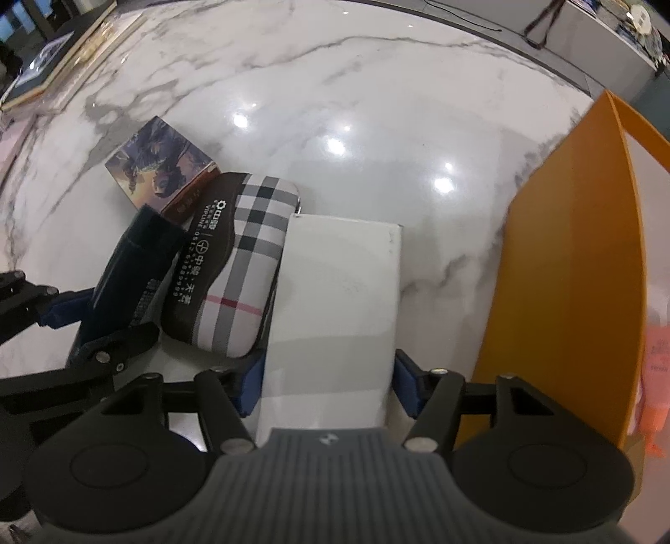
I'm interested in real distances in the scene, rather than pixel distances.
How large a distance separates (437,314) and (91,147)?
0.323 m

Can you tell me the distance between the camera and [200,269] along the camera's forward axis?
15.5 centimetres

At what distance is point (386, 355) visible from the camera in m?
0.125

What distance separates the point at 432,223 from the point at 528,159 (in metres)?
0.112

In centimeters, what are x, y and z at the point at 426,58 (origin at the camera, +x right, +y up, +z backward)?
(8.9, 20.7, -22.7)

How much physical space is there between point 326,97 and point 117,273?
0.190 metres

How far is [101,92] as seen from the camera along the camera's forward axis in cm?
23.7

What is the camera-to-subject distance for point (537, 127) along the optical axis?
20.6cm

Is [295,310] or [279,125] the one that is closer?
[295,310]

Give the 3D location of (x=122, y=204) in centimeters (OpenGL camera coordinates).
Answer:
(-15.4, 5.7, -19.2)

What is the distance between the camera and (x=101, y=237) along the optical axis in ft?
0.609

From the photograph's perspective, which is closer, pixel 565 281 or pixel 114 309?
pixel 565 281

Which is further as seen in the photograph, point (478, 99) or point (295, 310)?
point (478, 99)

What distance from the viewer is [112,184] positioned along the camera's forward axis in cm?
19.8

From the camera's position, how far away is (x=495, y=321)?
15.4 centimetres

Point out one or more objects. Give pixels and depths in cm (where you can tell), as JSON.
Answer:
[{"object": "pink tube", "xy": [658, 356]}, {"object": "long white box", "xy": [335, 301], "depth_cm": 13.2}]

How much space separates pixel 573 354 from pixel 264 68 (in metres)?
0.292

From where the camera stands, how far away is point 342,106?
0.683 feet
